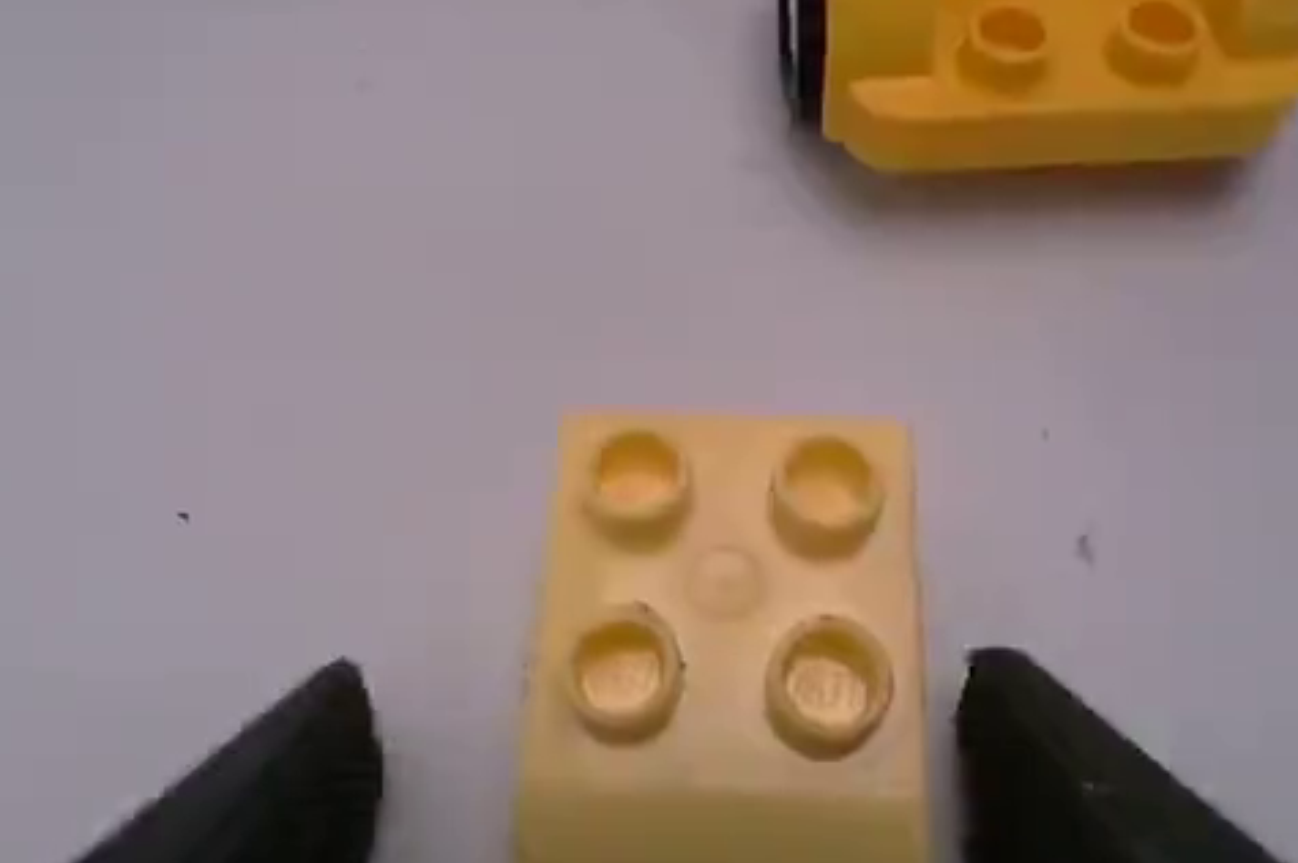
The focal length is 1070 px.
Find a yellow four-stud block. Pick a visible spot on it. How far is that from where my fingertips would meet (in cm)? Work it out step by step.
Where the fingertips would meet: pixel (673, 714), depth ≈ 9.5 cm
Yellow four-stud block: pixel (728, 834), depth ≈ 7.9 cm
Forward = object depth - fingertip depth = 7.9 - 9.5 = -1.6 cm
Right of the fingertips ≈ 0.4 cm
Down from the fingertips ≈ 0.3 cm
Total distance = √(forward² + right² + down²) = √((-1.6)² + 0.4² + 0.3²) = 1.7 cm
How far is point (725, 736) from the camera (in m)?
0.081
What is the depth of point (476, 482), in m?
0.117
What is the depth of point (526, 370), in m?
0.124
